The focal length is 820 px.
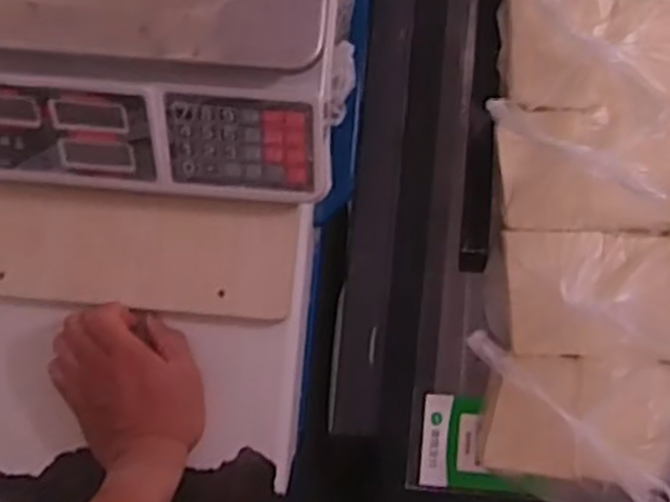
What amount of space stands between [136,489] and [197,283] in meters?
0.171

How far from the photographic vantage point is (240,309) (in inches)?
28.07

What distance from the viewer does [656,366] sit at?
674 mm

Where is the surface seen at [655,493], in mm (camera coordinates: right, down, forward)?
(256, 193, 629)

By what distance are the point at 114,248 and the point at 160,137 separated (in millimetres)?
109

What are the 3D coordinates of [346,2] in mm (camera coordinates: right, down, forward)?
(12, -227, 745)

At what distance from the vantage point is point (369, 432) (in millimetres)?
752

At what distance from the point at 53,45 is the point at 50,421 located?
32.5 cm

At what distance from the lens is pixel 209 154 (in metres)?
0.676

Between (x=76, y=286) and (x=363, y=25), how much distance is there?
34.4cm

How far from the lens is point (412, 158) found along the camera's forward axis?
767 millimetres

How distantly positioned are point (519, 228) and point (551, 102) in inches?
4.50

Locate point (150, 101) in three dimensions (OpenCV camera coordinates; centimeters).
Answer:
(-13.9, -11.6, 65.3)

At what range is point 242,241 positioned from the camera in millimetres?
707

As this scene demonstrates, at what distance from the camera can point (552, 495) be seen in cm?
68.9

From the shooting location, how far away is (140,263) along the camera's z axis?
0.715 metres

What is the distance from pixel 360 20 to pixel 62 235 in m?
0.323

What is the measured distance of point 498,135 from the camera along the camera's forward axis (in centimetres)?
69.6
